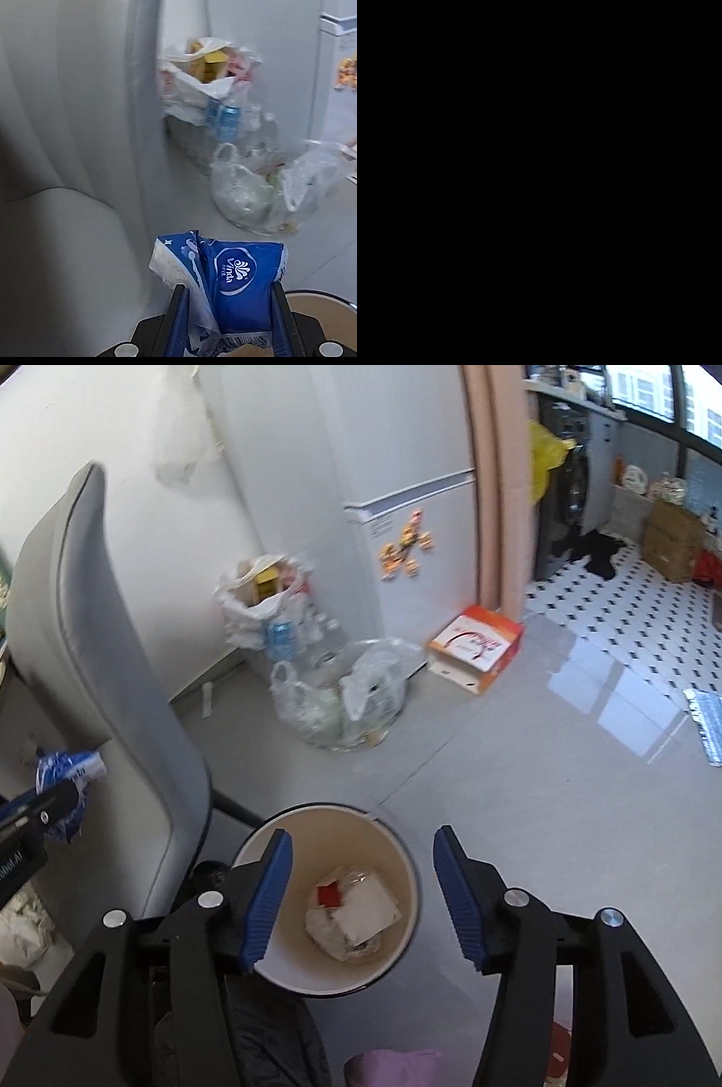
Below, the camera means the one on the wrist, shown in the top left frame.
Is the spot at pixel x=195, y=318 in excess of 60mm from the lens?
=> Yes
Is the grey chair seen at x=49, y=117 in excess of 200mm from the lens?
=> Yes
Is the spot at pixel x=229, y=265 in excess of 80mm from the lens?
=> Yes
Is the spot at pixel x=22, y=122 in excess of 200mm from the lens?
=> Yes
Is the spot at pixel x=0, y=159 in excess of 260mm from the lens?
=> Yes
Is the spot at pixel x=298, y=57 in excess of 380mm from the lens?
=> Yes
